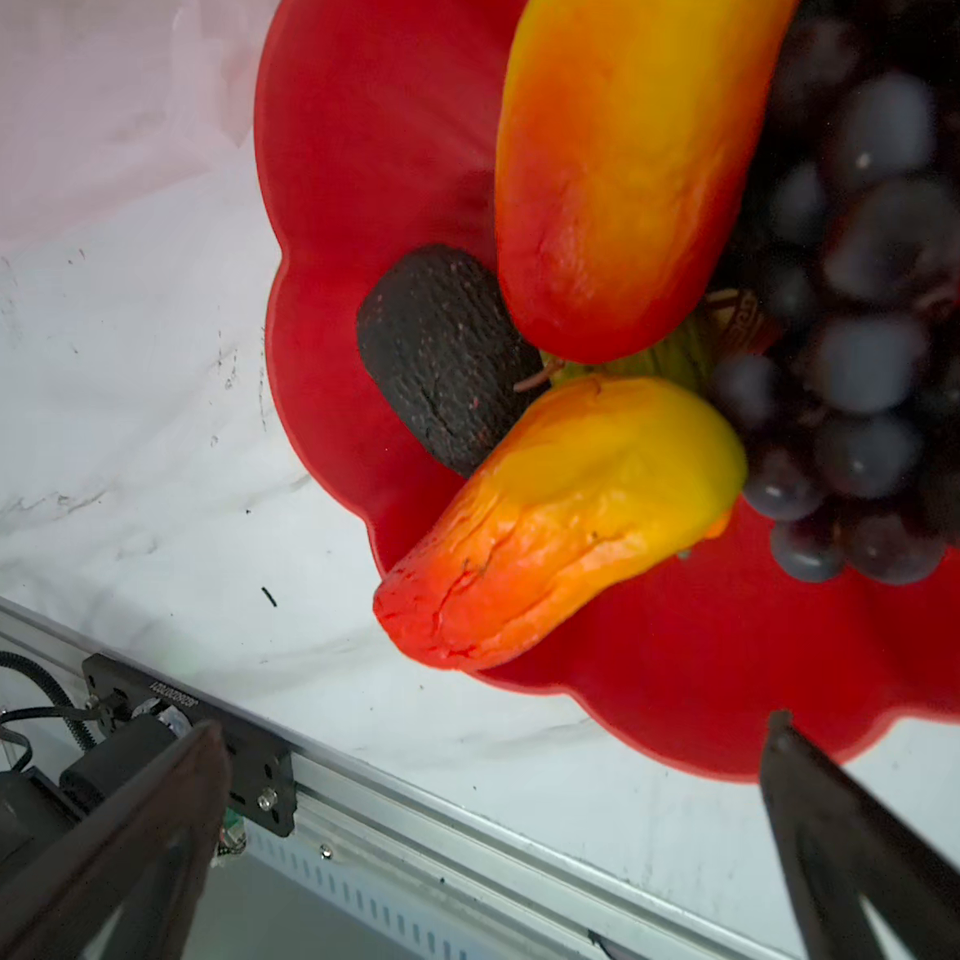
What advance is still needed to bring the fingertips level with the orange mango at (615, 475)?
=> 1.3 in.
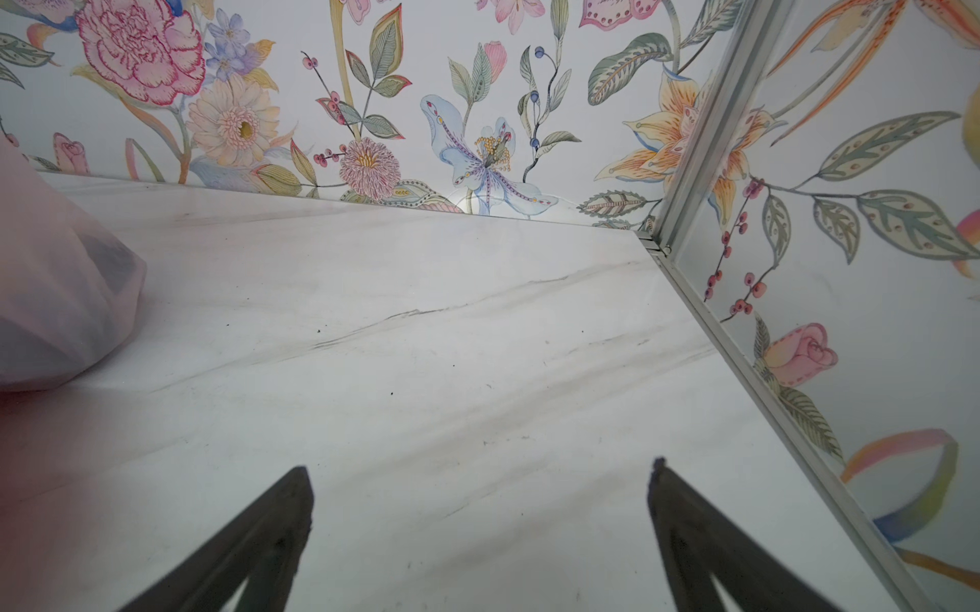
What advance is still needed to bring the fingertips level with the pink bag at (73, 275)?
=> 5.5 in.
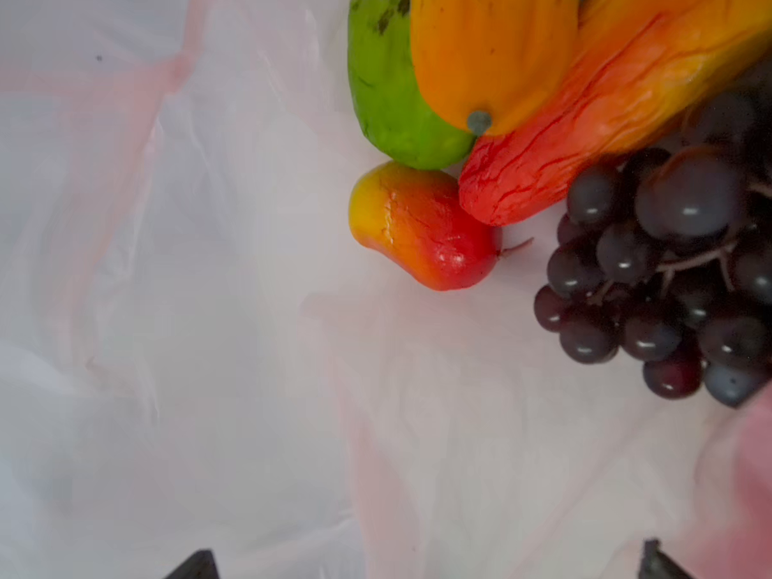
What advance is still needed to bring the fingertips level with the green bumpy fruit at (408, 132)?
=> 4.4 in.
